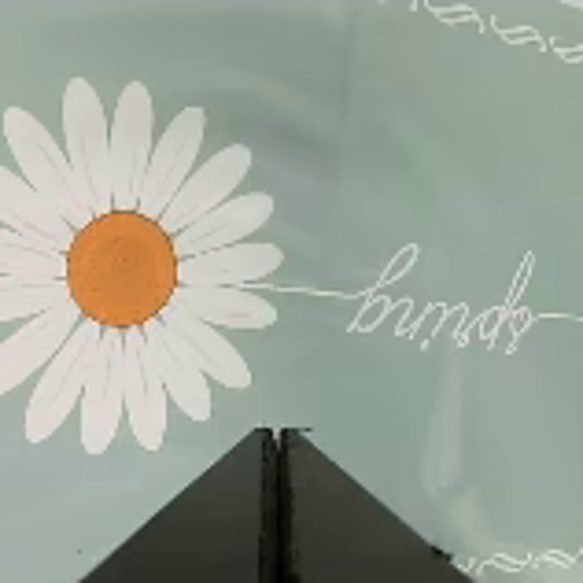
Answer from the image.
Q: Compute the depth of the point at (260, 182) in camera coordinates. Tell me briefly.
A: About 0.32 m from the camera.
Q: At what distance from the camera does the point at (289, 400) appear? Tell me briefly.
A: Close to 0.33 m.
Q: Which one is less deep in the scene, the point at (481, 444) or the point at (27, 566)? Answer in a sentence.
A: The point at (27, 566) is nearer.
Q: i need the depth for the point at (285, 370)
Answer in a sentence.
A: The camera is 0.33 m from the point at (285, 370).
